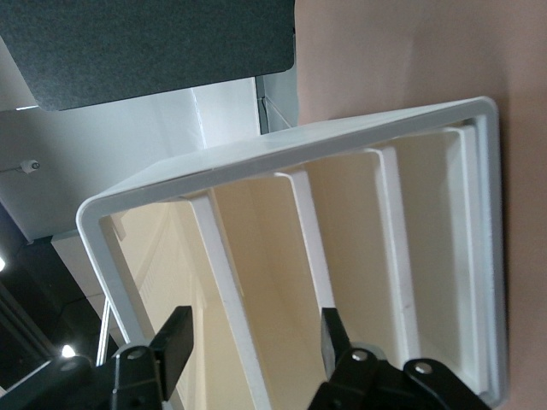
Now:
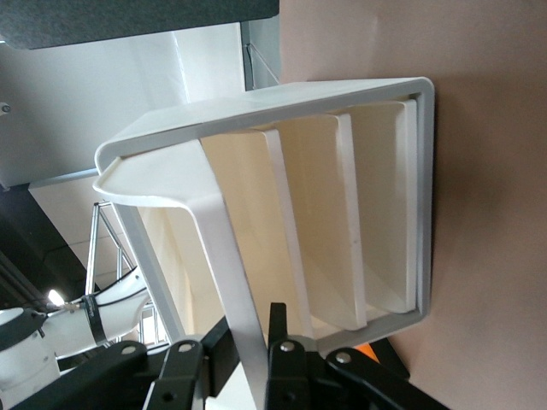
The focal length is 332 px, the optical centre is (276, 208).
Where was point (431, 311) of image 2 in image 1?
[511, 394]
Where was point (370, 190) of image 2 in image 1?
[417, 237]
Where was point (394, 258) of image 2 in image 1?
[453, 322]
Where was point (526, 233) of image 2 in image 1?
out of view
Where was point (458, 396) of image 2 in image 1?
out of view
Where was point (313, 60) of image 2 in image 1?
[334, 98]
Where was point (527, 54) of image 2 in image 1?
out of view
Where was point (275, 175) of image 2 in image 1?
[305, 224]
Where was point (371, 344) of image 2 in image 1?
out of view
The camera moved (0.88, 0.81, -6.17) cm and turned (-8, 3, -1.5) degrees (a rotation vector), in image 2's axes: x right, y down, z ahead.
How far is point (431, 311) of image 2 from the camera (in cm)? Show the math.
Match in image 1: (511, 394)
Lens distortion: small
Without the rotation = (511, 394) rotated by (8, -3, 1.5) degrees = (468, 337)
Parallax in x = 468 - 431 = 37 px
Pixels from centre = 468 - 276 = 192 px
Depth = (focal length · move right - pixels from centre · move ahead) / parallax = (332 · 0.88 - 192 · (-6.17)) / 37 = (292.16 - (-1184.64)) / 37 = 1476.8 / 37 = 39.9 cm
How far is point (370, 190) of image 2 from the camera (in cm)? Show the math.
Match in image 1: (417, 237)
Lens distortion: small
Without the rotation = (417, 237) rotated by (8, -3, 1.5) degrees = (396, 194)
Parallax in x = 396 - 370 = 26 px
Pixels from centre = 396 - 276 = 120 px
Depth = (focal length · move right - pixels from centre · move ahead) / parallax = (332 · 0.88 - 120 · (-6.17)) / 26 = (292.16 - (-740.4)) / 26 = 1032.56 / 26 = 39.7 cm
